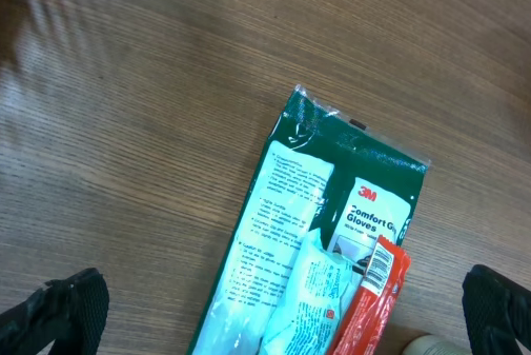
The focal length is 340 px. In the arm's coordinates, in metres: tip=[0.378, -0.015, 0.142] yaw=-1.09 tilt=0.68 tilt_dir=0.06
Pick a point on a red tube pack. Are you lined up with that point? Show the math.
Red tube pack: at (367, 316)
Spot straight below the gripper: (214, 245)
Error right in the picture ≈ 0.091 m
Error up in the picture ≈ -0.042 m
Picture right, in the arm's axes = (cos(yaw), sin(yaw)) = (cos(-1.09), sin(-1.09)) = (0.462, -0.887)
Picture up, in the arm's axes = (-sin(yaw), cos(yaw)) = (0.887, 0.462)
Move = error right × picture right + error up × picture up = 0.091 × (0.462, -0.887) + (-0.042) × (0.887, 0.462) = (0.005, -0.100) m
New position = tip + move = (0.378, -0.015) + (0.005, -0.100) = (0.383, -0.115) m
Distance to move = √(0.005² + (-0.100)²) = 0.100 m
Lined up (within 0.02 m)? 0.100 ≥ 0.02, so no
